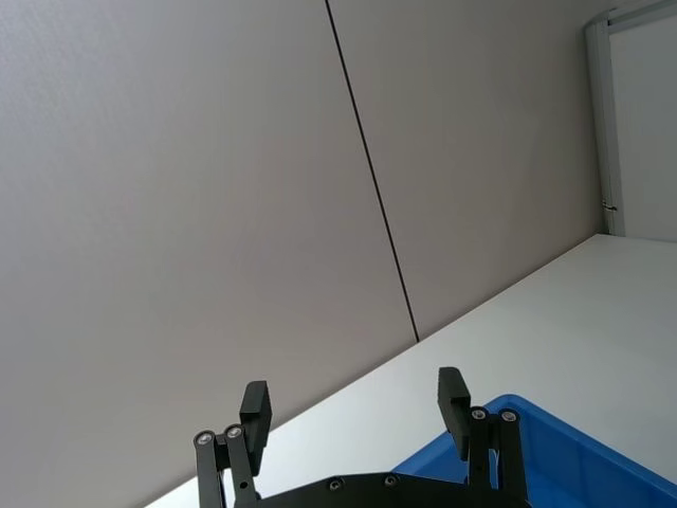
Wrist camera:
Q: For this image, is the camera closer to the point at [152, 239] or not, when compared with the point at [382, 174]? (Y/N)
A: Y
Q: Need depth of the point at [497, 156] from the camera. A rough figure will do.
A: 62 centimeters
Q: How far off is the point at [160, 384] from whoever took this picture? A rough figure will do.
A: 45 centimeters
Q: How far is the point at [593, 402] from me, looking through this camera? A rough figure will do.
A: 41 centimeters
